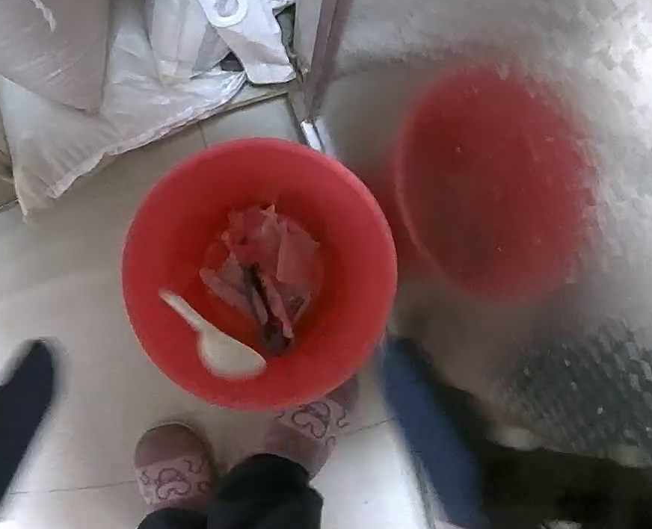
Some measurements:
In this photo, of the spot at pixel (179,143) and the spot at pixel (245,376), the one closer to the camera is the spot at pixel (245,376).
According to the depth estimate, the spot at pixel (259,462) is 51 cm from the camera.
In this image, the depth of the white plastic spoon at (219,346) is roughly 42 cm.
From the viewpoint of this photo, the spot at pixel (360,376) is 59 cm away.
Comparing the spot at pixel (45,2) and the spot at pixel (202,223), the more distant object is the spot at pixel (202,223).
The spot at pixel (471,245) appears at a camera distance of 24 cm.
